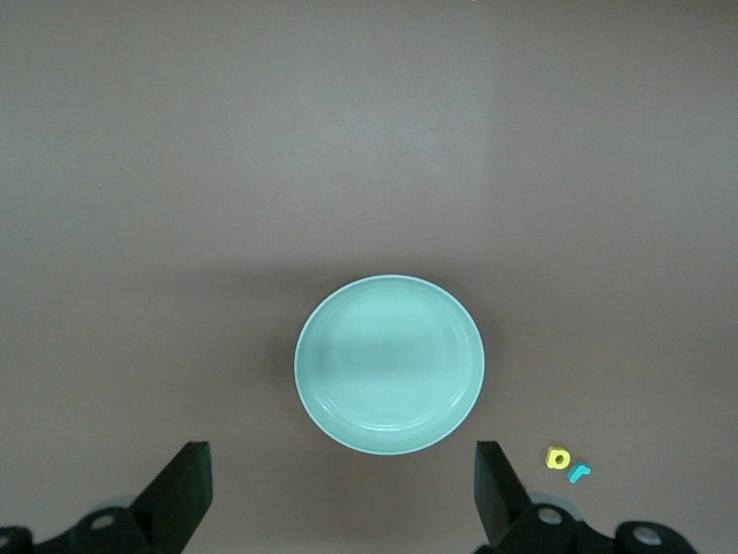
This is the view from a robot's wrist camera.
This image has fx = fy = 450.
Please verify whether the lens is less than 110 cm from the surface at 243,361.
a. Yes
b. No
a
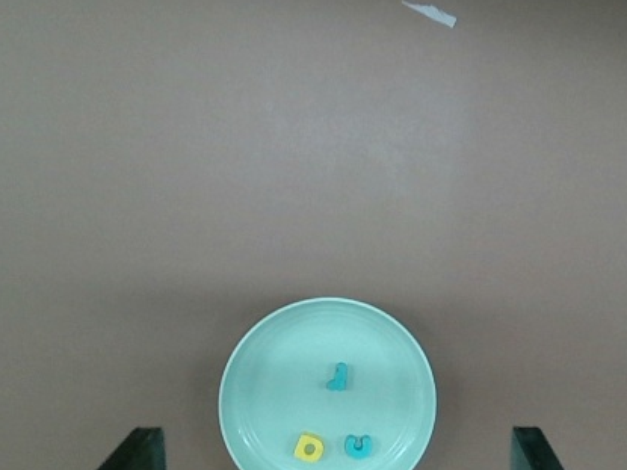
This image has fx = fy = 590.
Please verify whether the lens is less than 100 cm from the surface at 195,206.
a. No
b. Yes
b
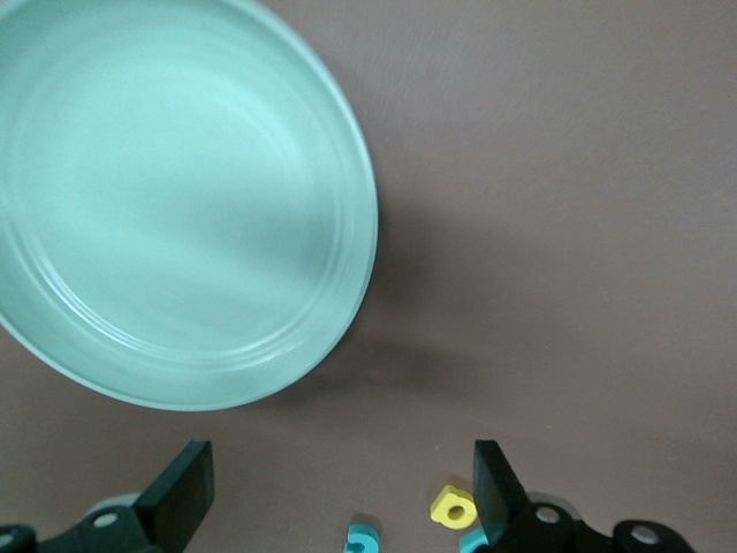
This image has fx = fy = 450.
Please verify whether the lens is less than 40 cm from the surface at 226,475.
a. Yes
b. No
a
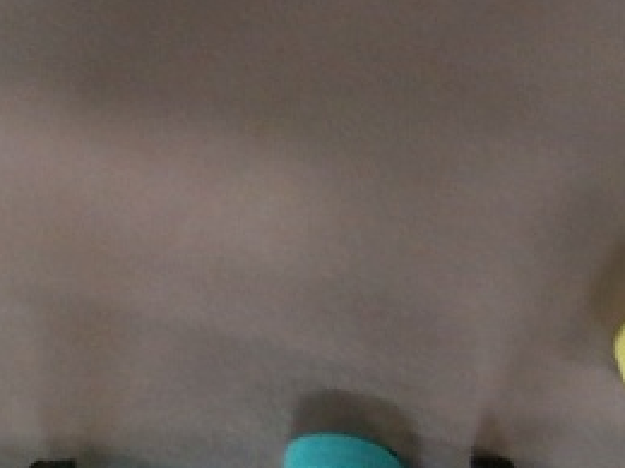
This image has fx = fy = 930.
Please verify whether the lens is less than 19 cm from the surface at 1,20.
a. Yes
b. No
a
